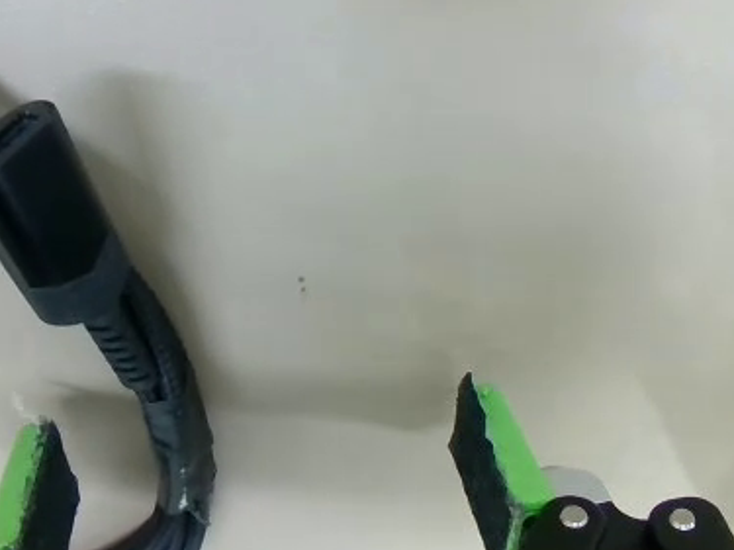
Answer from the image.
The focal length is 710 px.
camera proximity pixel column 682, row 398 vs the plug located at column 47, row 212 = plug located at column 47, row 212
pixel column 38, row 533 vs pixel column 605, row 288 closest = pixel column 38, row 533
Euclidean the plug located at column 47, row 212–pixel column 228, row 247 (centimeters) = 4.5
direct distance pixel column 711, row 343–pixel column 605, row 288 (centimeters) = 4.1
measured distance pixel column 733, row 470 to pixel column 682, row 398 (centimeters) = 4.9
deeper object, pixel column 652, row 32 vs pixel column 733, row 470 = pixel column 733, row 470
